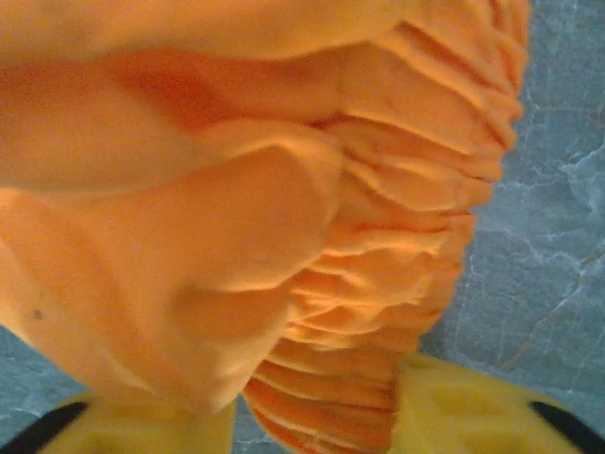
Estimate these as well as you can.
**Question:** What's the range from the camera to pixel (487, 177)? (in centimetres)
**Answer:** 7.0 centimetres

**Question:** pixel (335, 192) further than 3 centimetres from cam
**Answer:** yes

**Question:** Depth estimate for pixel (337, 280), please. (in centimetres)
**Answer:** 6.6 centimetres

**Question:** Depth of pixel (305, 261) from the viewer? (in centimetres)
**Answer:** 6.1 centimetres

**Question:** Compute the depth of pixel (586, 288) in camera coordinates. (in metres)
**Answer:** 0.089 metres

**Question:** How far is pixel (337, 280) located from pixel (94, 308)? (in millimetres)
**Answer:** 39 millimetres

